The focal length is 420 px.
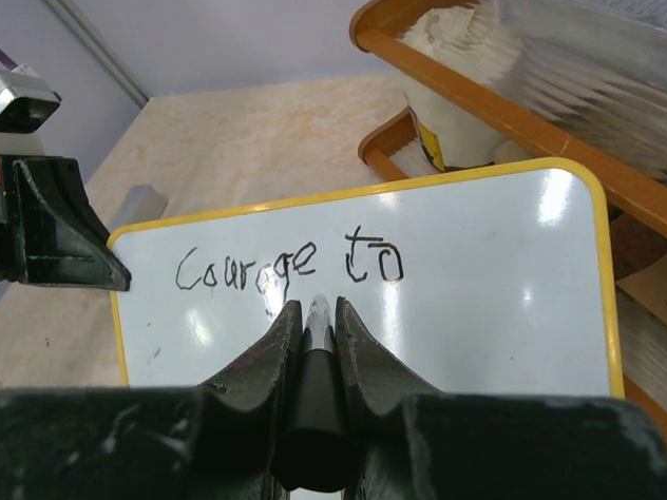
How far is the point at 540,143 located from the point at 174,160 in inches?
24.20

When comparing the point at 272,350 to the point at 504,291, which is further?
the point at 504,291

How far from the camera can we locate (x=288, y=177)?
1.889ft

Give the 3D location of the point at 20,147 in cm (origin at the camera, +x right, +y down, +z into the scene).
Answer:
(-25.3, -8.3, 33.0)

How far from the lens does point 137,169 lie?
74.2 centimetres

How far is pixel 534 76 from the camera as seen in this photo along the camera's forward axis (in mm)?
350

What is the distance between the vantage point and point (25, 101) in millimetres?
305

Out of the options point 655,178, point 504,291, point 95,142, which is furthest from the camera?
point 95,142

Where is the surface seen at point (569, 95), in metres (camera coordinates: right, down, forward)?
(0.197, -0.129, 0.343)

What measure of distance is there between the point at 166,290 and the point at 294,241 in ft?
0.394

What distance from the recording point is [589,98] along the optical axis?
334mm

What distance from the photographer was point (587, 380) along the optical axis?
21.3cm

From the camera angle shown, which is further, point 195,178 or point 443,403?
point 195,178

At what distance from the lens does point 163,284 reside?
322mm

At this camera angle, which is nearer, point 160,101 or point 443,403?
point 443,403

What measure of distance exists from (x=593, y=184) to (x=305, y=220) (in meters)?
0.163

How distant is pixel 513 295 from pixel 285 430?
18.5cm

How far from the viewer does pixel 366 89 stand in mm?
618

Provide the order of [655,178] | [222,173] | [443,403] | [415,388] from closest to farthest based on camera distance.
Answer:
1. [443,403]
2. [415,388]
3. [655,178]
4. [222,173]

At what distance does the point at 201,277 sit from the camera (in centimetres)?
30.7

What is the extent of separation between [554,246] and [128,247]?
30.5 cm

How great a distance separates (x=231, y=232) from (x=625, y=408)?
0.914 feet

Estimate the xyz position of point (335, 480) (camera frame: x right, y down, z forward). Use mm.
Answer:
(0, 42, 75)
